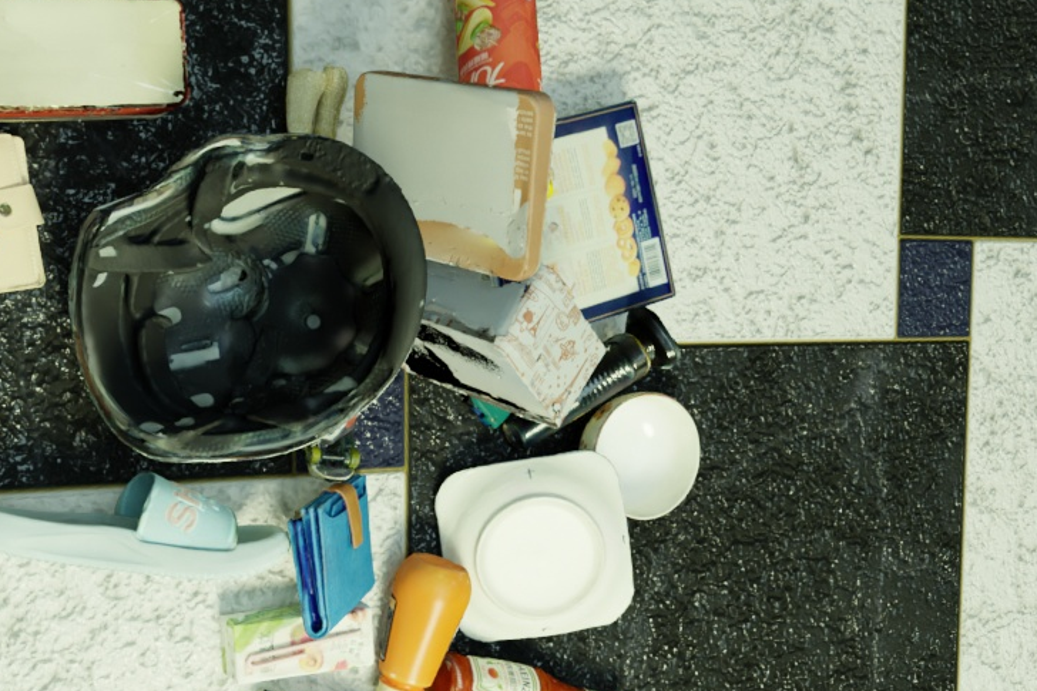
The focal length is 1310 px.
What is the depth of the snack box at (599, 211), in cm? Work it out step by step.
Endpoints: (575, 114), (616, 314)
True size ≈ 17.8 cm
Size in pixels = sqrt((616 - 575)^2 + (314 - 114)^2) = 204 px
Depth = focal length * true size / size in pixels = 1310 * 17.8 / 204 = 114.3 cm
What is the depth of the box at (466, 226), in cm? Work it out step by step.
Endpoints: (448, 80), (518, 413)
True size ≈ 25.8 cm
Size in pixels = sqrt((518 - 448)^2 + (413 - 80)^2) = 340 px
Depth = focal length * true size / size in pixels = 1310 * 25.8 / 340 = 99.4 cm
